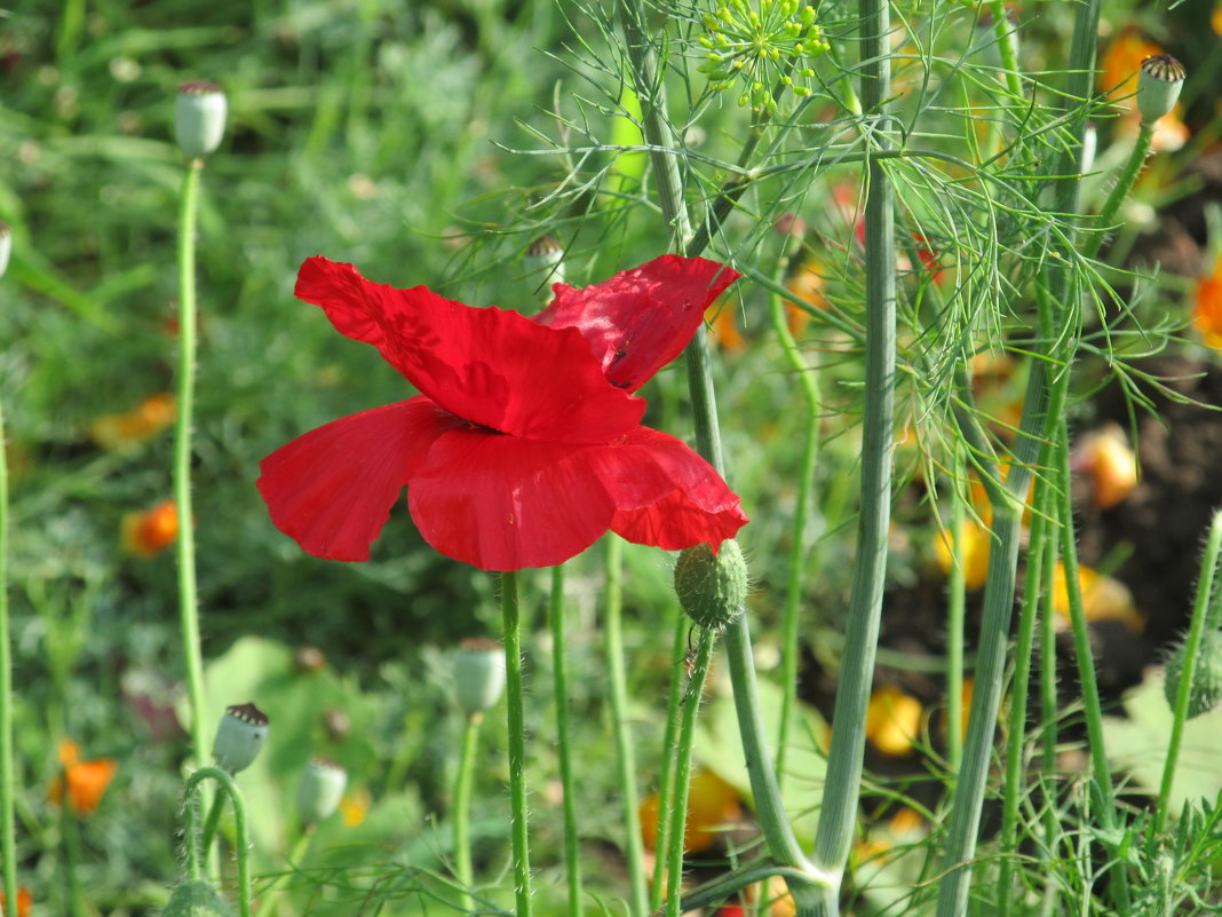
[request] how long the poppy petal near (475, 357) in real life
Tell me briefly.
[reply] 58 mm, roughly.
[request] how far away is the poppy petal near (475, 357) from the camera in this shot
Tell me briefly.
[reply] Depth: 344 mm.
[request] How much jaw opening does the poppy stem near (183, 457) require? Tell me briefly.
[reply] About 3 mm.
